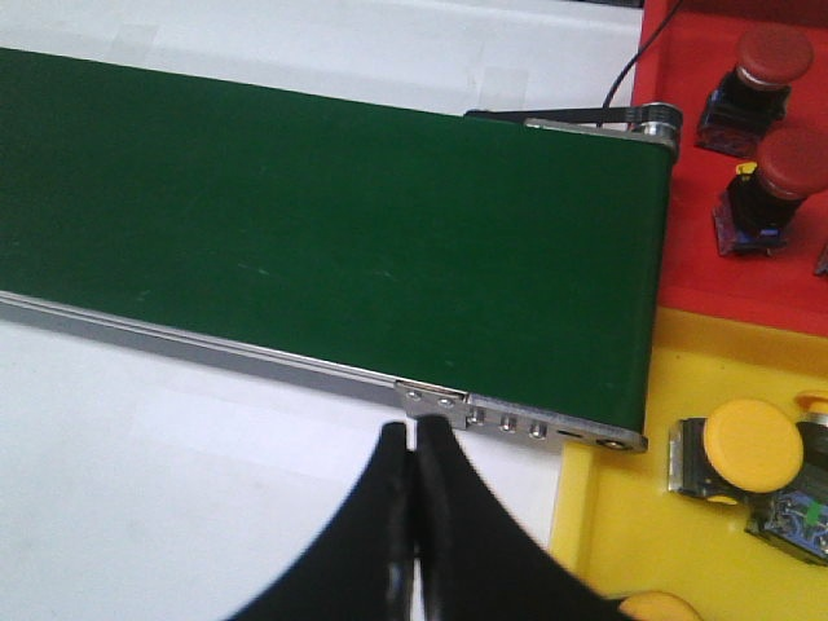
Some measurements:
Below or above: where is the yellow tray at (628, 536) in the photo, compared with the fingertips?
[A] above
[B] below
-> B
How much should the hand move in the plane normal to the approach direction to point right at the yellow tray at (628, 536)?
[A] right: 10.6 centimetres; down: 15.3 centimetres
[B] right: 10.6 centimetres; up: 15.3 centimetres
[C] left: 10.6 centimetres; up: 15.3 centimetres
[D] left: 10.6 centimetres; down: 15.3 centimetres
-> A
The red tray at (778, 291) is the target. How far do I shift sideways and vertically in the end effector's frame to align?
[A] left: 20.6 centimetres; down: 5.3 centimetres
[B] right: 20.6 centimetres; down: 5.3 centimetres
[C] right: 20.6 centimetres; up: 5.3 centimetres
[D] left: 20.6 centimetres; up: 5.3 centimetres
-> B
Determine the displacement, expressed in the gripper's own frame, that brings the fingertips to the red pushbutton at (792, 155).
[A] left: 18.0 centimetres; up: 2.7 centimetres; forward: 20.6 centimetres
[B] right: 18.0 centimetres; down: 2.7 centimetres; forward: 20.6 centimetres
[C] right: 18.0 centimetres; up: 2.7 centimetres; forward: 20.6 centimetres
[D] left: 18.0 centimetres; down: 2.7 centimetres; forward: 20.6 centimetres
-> C
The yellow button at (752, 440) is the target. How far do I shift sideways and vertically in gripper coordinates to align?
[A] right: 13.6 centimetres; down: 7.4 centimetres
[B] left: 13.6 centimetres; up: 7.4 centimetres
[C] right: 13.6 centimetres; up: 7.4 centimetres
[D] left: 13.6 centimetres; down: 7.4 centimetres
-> A
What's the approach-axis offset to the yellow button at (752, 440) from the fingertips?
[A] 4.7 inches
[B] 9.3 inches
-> A
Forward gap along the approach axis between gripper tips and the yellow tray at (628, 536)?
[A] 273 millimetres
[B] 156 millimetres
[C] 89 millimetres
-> B
